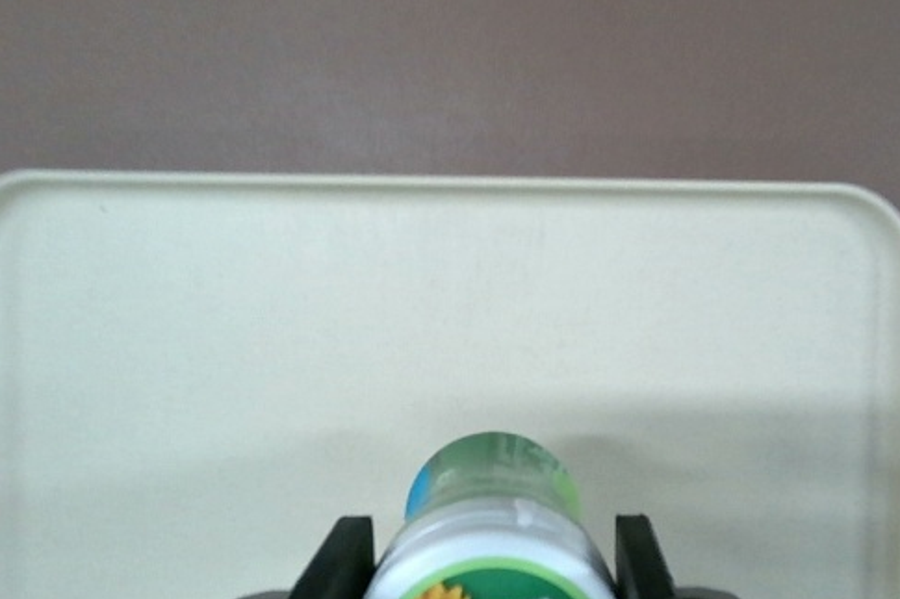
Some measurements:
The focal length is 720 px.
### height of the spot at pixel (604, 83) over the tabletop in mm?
0

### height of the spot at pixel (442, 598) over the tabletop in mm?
168

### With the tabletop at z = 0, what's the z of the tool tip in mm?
143

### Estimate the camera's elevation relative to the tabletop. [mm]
297

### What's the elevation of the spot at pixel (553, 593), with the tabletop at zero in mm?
166

